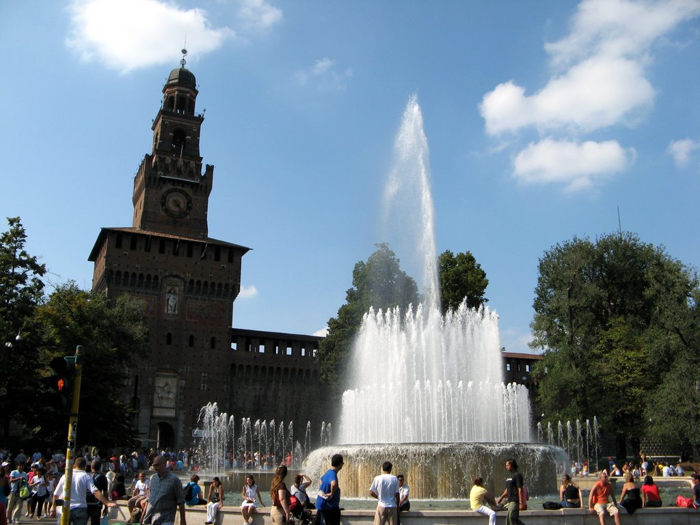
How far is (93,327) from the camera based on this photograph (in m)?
32.0

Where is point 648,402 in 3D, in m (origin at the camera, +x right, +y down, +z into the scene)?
(13.46, 6.34, 31.56)

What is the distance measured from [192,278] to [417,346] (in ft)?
79.5

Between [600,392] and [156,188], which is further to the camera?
[156,188]

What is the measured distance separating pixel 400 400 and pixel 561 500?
10.0 meters

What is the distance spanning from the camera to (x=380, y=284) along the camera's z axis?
125 ft

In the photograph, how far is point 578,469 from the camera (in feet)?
92.3

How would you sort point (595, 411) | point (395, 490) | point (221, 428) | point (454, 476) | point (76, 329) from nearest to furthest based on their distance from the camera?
point (395, 490), point (454, 476), point (76, 329), point (595, 411), point (221, 428)

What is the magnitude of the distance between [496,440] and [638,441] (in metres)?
16.2

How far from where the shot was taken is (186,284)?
45.0 m

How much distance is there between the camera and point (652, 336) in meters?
32.4

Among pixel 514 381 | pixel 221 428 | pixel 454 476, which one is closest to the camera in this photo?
pixel 454 476

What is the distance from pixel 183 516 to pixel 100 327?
89.4 feet

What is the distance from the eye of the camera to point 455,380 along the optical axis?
24.4 meters

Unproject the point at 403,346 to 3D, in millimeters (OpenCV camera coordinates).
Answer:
(1881, 2959, 24531)

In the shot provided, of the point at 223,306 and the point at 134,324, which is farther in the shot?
the point at 223,306

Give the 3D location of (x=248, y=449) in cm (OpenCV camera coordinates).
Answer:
(-647, 1192, 4462)

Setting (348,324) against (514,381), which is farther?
(514,381)

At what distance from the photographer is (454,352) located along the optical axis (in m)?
24.8

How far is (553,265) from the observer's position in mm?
36688

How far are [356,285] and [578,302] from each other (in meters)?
11.9

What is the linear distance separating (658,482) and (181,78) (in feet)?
137

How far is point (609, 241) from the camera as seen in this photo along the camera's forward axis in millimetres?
36156
